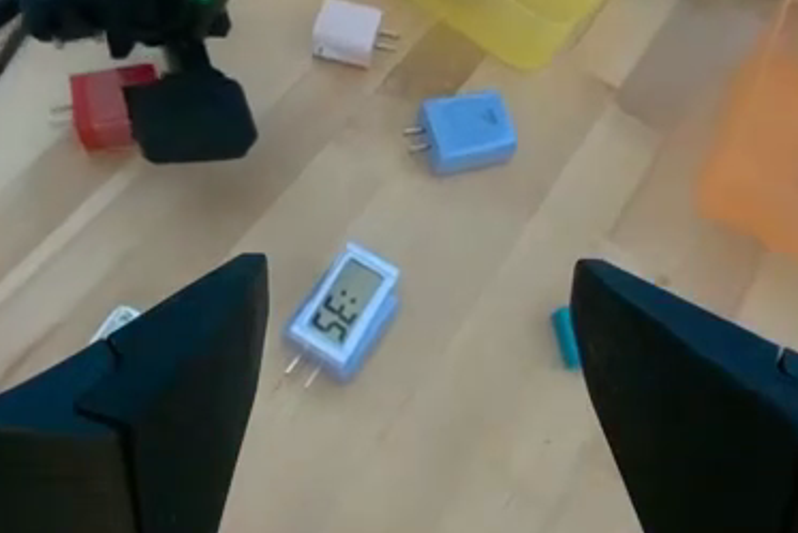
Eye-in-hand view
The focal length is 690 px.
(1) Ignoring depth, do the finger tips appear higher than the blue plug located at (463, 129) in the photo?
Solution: No.
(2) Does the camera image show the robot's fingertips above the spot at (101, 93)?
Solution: No.
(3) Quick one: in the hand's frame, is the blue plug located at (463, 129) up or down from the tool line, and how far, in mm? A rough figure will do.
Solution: Down: 78 millimeters.
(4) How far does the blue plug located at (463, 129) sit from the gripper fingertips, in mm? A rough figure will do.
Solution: ~355 millimeters.
